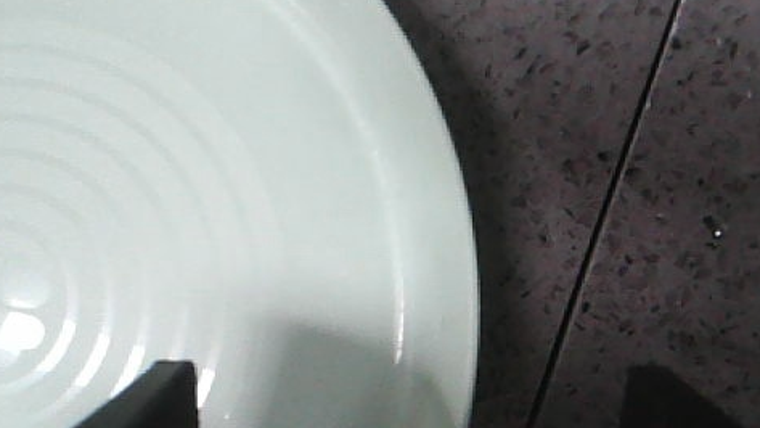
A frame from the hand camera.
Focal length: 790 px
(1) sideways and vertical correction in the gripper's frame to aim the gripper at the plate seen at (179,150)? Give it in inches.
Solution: 1.8 in left; 1.0 in up.
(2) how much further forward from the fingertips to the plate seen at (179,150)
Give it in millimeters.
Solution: 54 mm.
